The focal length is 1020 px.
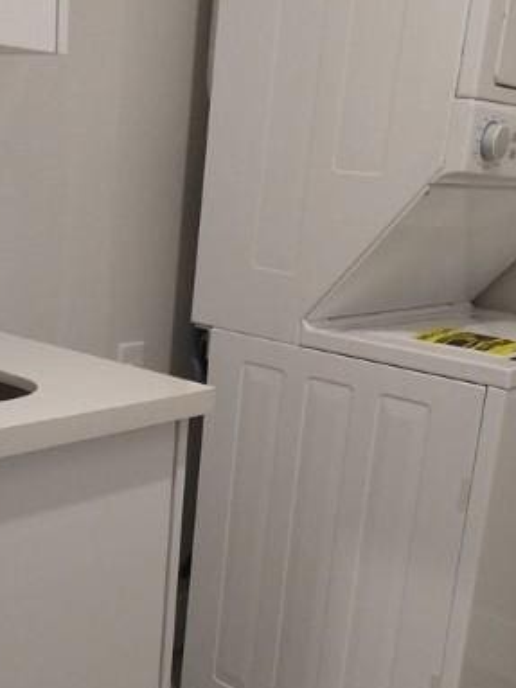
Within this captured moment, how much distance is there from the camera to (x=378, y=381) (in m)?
1.98

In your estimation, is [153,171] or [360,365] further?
[153,171]

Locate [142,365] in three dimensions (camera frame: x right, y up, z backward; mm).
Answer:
(-279, -53, -2458)

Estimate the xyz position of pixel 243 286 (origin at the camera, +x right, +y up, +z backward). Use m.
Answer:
(-0.03, 0.12, -2.17)

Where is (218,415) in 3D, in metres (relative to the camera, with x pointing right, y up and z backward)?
(-0.09, -0.16, -2.24)

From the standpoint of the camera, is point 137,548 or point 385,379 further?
point 385,379

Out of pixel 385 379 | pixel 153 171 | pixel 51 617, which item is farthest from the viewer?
pixel 153 171

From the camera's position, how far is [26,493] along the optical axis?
1299 mm

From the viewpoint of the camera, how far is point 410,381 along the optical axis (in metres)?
1.93

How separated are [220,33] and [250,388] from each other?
0.74m

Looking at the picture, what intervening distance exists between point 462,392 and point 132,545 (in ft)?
2.30

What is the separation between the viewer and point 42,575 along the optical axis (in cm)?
135

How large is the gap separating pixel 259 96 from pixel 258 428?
680 mm

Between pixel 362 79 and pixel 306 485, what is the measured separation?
2.61 feet

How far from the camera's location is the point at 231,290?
7.21 feet

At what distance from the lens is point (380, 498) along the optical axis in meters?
2.00

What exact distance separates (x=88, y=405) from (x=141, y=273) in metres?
1.07

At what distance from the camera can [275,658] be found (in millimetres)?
2180

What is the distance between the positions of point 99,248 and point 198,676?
1020mm

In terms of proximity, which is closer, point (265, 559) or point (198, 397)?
point (198, 397)

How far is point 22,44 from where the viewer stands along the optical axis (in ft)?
5.06

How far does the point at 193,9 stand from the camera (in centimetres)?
240

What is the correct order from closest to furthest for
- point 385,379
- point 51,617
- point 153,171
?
point 51,617 → point 385,379 → point 153,171
